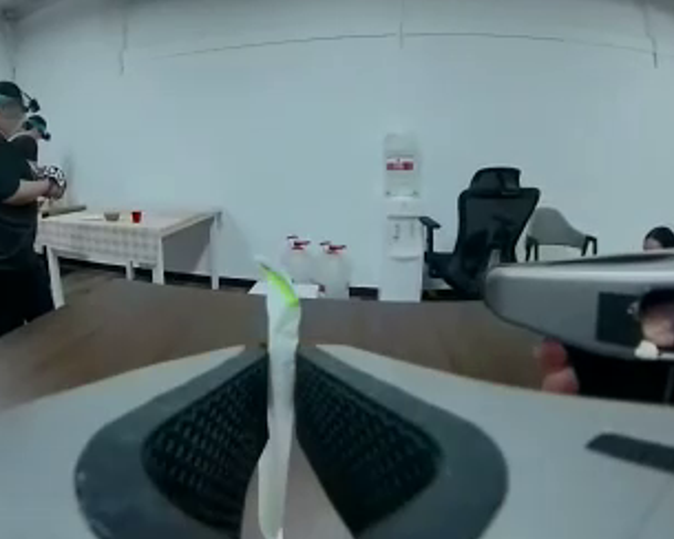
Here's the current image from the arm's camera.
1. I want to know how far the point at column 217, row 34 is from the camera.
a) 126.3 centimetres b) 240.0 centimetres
b
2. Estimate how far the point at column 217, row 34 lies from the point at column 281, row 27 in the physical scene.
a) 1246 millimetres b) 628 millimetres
b
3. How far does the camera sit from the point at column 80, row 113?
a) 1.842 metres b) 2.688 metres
b
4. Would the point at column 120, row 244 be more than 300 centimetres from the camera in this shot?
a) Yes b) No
b
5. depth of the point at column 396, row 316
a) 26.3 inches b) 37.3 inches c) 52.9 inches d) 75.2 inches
b
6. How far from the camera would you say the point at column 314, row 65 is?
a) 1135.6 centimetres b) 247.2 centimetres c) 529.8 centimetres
b
